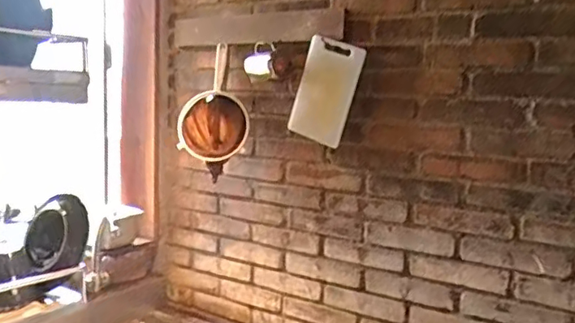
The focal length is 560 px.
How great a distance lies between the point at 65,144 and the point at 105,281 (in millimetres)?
611

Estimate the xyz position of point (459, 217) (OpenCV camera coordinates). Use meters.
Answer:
(0.388, 0.126, 1.271)

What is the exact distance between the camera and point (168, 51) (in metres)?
1.754

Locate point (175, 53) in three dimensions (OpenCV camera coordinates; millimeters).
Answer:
(-348, -333, 1740)

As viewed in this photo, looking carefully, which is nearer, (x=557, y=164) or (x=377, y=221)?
(x=557, y=164)

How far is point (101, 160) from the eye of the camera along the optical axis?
190.8 cm

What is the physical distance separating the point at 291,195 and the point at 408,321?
43.6 centimetres

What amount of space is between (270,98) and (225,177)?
28.9 centimetres

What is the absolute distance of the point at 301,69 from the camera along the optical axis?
1.444 meters

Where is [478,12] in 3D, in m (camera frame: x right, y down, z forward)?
(0.391, -0.305, 1.150)

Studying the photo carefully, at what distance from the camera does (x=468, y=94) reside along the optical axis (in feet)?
4.084

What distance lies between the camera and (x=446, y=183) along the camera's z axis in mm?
1277

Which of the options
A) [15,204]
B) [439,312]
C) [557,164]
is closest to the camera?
[557,164]

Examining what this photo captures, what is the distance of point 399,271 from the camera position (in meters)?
1.338

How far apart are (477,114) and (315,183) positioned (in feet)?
1.494

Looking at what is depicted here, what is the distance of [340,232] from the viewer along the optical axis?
4.691 feet

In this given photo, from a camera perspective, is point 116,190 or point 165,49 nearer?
point 165,49

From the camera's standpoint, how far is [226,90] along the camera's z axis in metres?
1.576

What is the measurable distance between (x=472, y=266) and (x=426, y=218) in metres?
0.155

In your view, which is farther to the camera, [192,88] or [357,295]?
[192,88]

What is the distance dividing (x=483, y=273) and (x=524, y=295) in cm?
9.1

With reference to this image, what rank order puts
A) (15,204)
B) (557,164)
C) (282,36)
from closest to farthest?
1. (557,164)
2. (282,36)
3. (15,204)

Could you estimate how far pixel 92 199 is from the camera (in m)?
1.929
